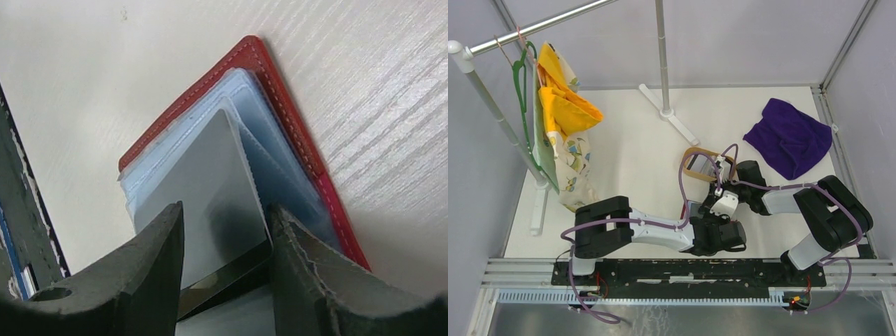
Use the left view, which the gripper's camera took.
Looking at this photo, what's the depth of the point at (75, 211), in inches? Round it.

Roughly 10 inches.

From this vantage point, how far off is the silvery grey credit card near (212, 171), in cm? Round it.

It's 15 centimetres away.

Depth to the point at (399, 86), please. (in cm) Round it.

12 centimetres, roughly.

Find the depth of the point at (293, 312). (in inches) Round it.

Roughly 3 inches from the viewpoint.

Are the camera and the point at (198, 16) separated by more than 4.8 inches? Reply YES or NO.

YES

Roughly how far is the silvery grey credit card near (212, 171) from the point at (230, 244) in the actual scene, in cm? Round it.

Looks like 3 centimetres.

